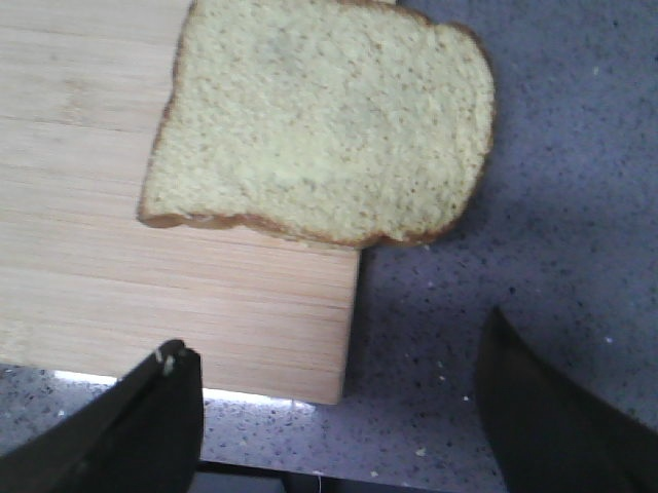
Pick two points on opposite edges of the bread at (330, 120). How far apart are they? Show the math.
Real size ≈ 14.0 cm
Edges: (168, 103), (490, 137)
Size in pixels = √((490 − 168)² + (137 − 103)²) = 324 px
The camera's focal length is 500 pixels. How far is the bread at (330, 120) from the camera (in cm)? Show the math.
Depth = focal length × real size / size in pixels = 500 × 14.0 / 324 = 21.6 cm
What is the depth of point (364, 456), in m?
0.228
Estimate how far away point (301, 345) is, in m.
0.220
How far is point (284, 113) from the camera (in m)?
0.222
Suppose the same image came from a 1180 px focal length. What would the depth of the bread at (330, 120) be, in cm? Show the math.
Depth = focal length × real size / size in pixels = 1180 × 14.0 / 324 = 51.0 cm
